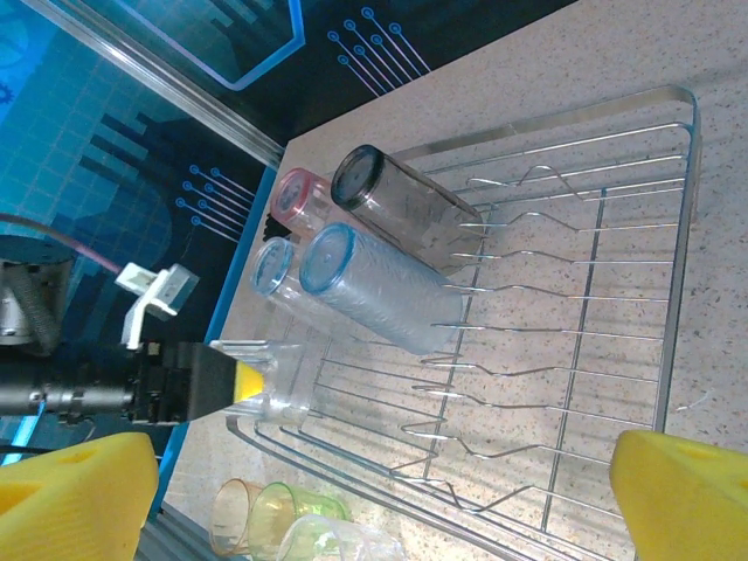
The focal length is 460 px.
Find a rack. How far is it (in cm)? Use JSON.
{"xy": [482, 438], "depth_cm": 40.2}
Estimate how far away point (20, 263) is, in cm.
28.3
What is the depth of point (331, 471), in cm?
49.3
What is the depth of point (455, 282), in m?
0.495
